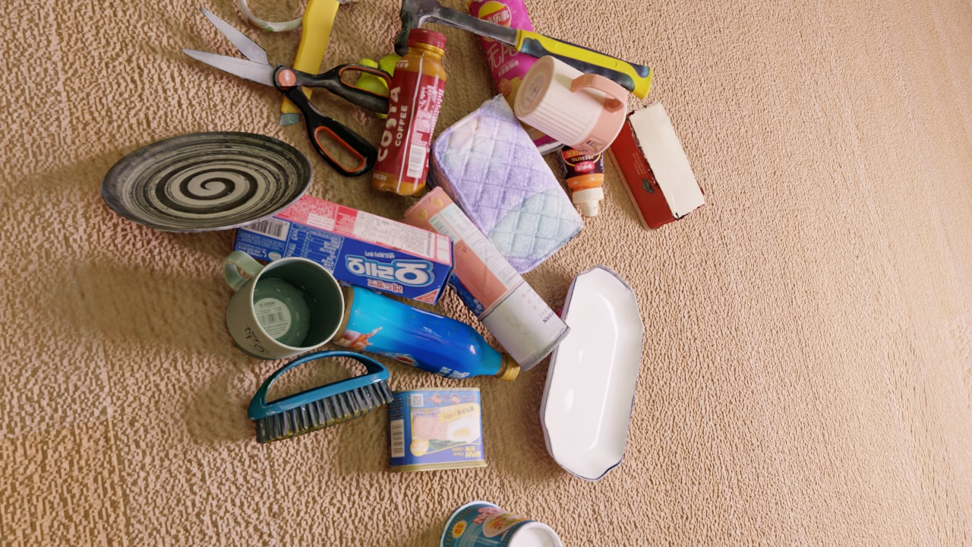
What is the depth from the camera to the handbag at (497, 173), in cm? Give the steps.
Edge pixels: (453, 124), (547, 259)
Real span across the view ~ 19.7 cm
Span in the image = sqrt((547 - 453)**2 + (259 - 124)**2) = 165 px
Focal length ~ 700 px
Depth = focal length * real span / span in the image = 700 * 19.7 / 165 = 83.6 cm
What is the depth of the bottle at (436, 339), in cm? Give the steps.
Edge pixels: (343, 314), (519, 367)
Real span across the view ~ 19.6 cm
Span in the image = sqrt((519 - 343)**2 + (367 - 314)**2) = 184 px
Depth = focal length * real span / span in the image = 700 * 19.6 / 184 = 74.6 cm
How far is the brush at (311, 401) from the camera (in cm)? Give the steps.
Edge pixels: (248, 417), (389, 372)
Real span across the view ~ 14.4 cm
Span in the image = sqrt((389 - 248)**2 + (417 - 372)**2) = 148 px
Depth = focal length * real span / span in the image = 700 * 14.4 / 148 = 68.1 cm
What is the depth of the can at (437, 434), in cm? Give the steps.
Edge pixels: (389, 429), (482, 429)
Real span across the view ~ 9.8 cm
Span in the image = 482 - 389 = 93 px
Depth = focal length * real span / span in the image = 700 * 9.8 / 93 = 73.8 cm
